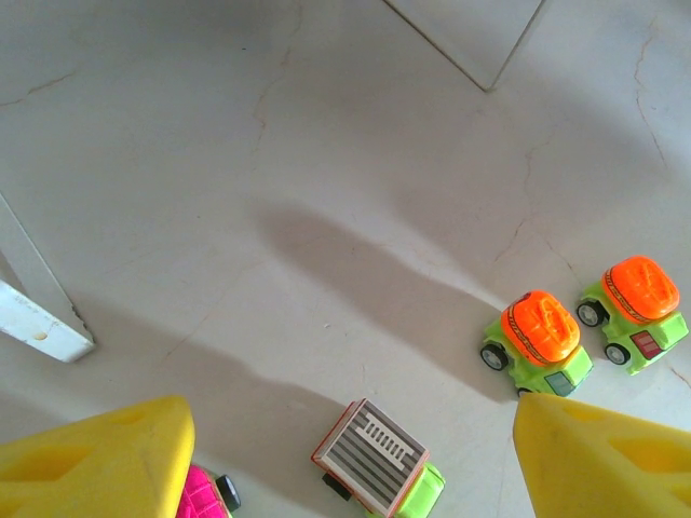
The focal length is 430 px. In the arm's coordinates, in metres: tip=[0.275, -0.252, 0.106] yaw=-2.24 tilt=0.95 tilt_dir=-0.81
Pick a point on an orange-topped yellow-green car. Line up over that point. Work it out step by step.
Orange-topped yellow-green car: pixel (533, 339)
Going straight down, the gripper lands at: (318, 442)
Gap right in the image: about 0.088 m
Gap up in the image: about 0.039 m
Image right, in the arm's axes = (cos(yaw), sin(yaw)) = (cos(-2.24), sin(-2.24)) = (-0.620, -0.784)
Image up, in the arm's axes = (-sin(yaw), cos(yaw)) = (0.784, -0.620)
Move = gap right * image right + gap up * image up = 0.088 * (-0.620, -0.784) + 0.039 * (0.784, -0.620) = (-0.024, -0.093) m
Target = tip + move = (0.275, -0.252) + (-0.024, -0.093) = (0.251, -0.345) m
Distance to move = sqrt((-0.024)^2 + (-0.093)^2) = 0.096 m
Lined up before the move (within 0.02 m)? 0.096 >= 0.02, so no
